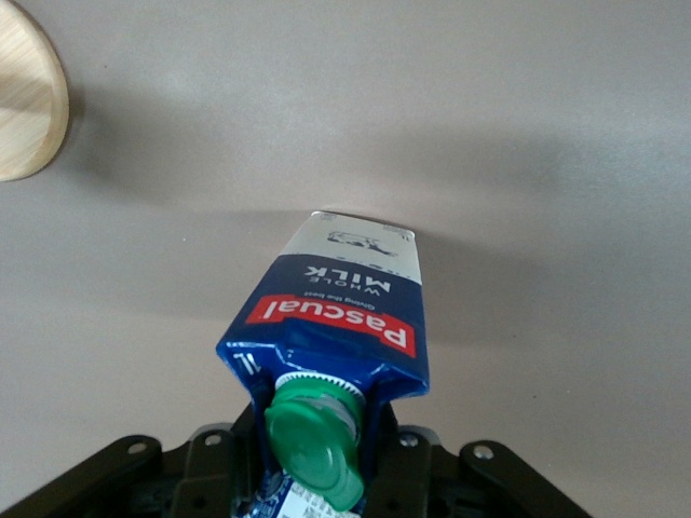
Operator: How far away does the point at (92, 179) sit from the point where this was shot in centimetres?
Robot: 31.4 cm
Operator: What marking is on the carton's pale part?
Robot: It has a line drawing of a cow.
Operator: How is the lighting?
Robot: The lighting is soft and a bit dim, with faint shadows on the surface.
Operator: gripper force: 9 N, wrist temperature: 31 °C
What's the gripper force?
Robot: 9 N
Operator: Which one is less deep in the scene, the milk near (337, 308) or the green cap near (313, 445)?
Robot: the green cap
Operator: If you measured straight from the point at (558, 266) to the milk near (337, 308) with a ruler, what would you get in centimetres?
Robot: 22.5 cm
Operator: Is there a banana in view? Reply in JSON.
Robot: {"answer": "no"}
